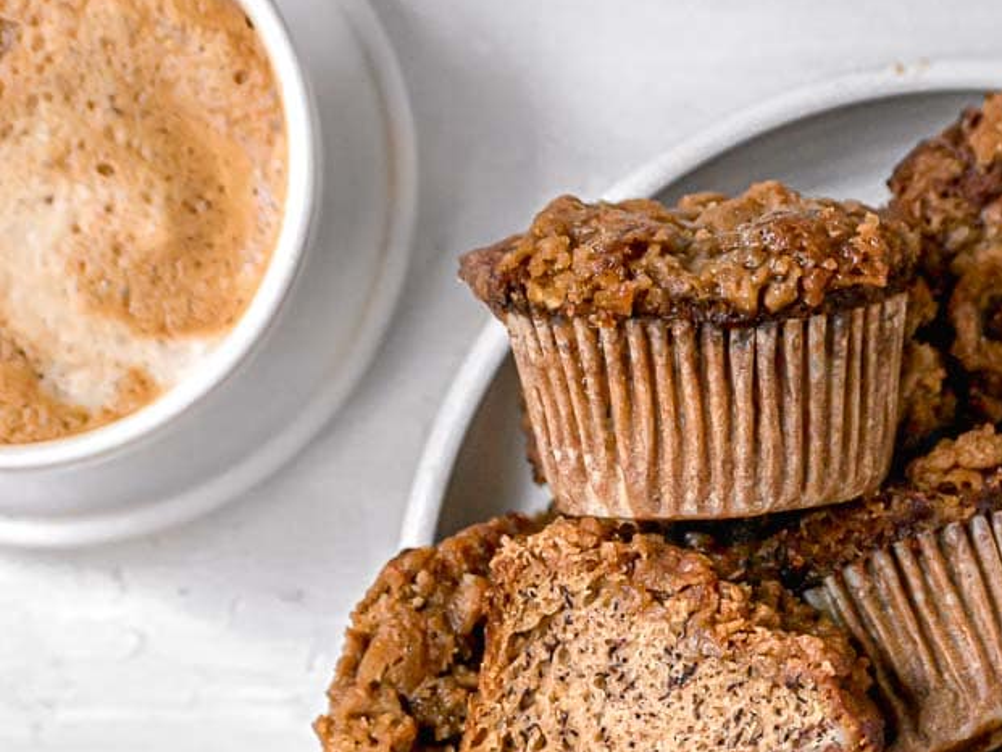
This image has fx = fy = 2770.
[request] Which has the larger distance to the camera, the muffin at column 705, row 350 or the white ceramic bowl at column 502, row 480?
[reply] The white ceramic bowl.
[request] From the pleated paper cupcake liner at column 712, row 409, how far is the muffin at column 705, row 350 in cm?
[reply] About 1.0 cm.
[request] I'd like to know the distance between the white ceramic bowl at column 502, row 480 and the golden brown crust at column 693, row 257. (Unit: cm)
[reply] About 9.3 cm.
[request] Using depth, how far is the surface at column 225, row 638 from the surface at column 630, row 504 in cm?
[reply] About 13.5 cm.
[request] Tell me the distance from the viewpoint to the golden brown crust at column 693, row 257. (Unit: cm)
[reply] About 44.7 cm.
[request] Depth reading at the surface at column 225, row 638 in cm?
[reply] About 56.4 cm.
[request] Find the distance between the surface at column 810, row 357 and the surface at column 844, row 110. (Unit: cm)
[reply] About 8.8 cm.
